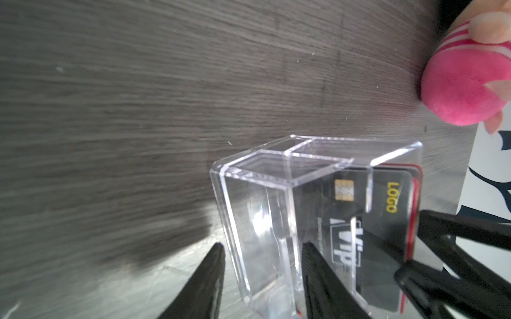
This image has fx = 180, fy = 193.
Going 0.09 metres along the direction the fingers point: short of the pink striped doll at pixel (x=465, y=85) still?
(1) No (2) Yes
2
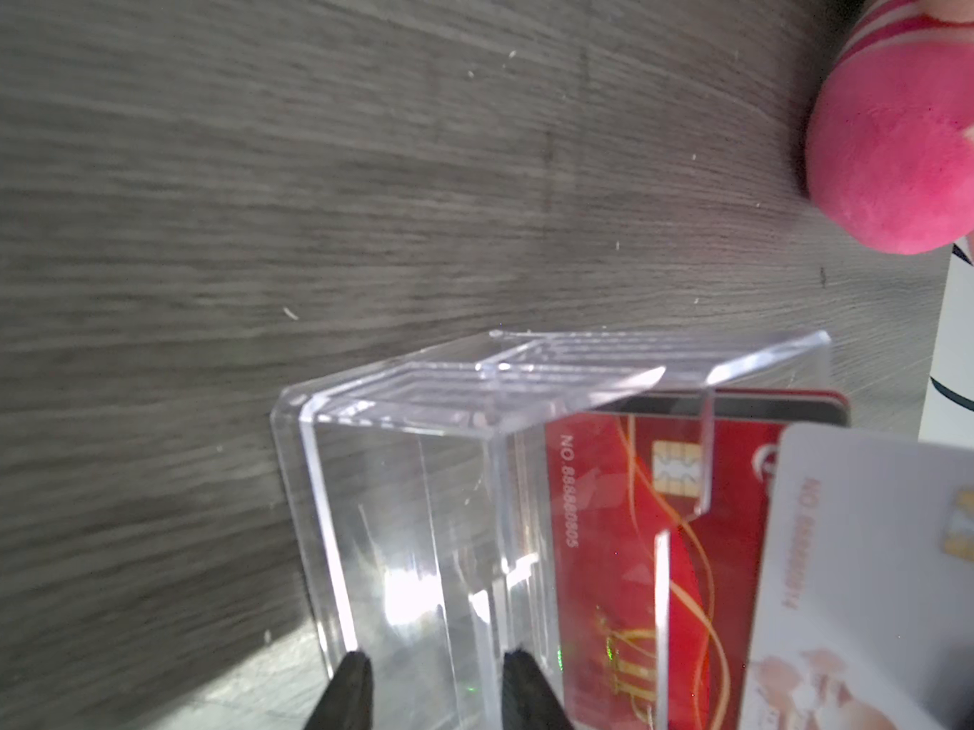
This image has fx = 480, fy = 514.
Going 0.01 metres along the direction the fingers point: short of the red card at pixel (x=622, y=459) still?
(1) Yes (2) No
1
